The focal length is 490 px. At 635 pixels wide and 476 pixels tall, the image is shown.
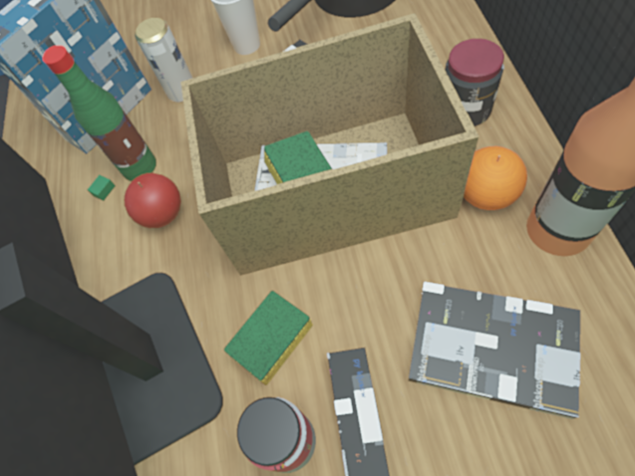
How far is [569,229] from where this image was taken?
1.850ft

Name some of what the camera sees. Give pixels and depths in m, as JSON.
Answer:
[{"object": "bottle", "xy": [102, 117], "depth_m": 0.633}, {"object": "jar", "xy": [476, 76], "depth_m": 0.634}, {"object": "sponge", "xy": [268, 337], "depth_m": 0.581}]

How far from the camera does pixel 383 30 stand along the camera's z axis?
1.977ft

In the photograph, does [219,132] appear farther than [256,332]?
Yes

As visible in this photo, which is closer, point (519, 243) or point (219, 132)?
point (519, 243)

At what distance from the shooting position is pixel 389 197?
0.573 metres

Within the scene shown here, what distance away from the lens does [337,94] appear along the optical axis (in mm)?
677

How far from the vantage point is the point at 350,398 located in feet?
1.757

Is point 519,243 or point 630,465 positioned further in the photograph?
point 519,243

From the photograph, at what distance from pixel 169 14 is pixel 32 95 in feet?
1.199

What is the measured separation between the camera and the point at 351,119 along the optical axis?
730 mm

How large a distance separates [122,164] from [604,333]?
26.31 inches

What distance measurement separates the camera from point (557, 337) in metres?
0.558

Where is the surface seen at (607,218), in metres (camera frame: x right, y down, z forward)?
(0.308, -0.021, 0.542)

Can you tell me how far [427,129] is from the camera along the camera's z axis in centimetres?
65.5

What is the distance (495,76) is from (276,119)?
0.294 m

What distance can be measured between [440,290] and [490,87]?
0.277 meters

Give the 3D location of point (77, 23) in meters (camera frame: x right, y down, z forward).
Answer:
(-0.341, -0.305, 0.674)
